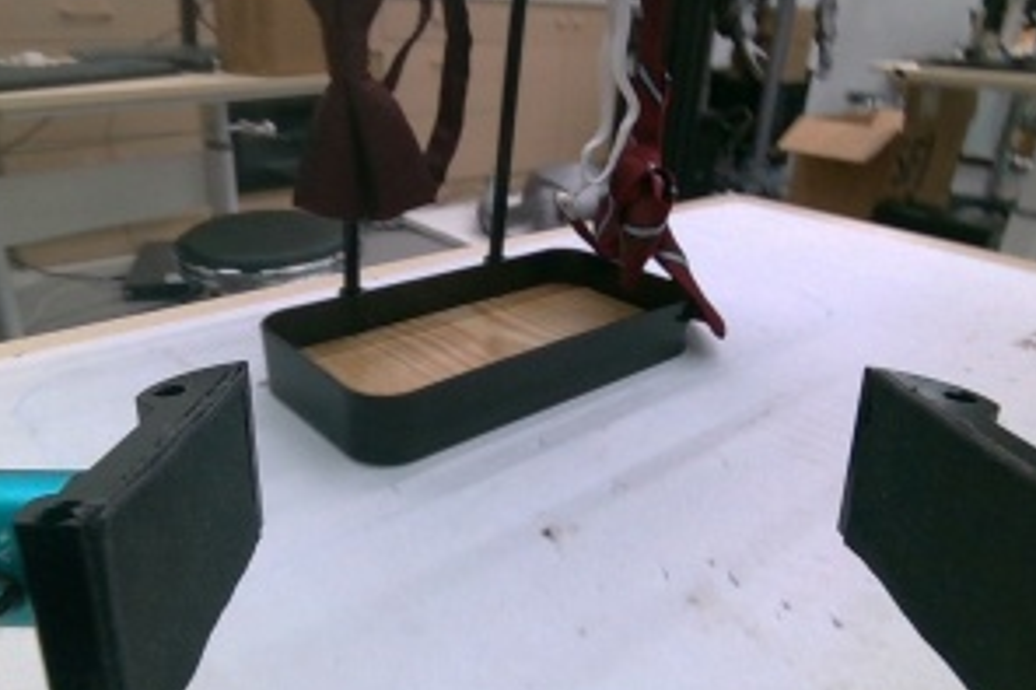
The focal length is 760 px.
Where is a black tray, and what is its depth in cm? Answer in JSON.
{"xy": [386, 429], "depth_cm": 27.6}
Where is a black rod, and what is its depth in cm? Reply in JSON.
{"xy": [505, 134], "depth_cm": 38.7}
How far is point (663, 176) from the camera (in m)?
0.36
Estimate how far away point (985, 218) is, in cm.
197.1
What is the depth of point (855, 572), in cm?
23.9
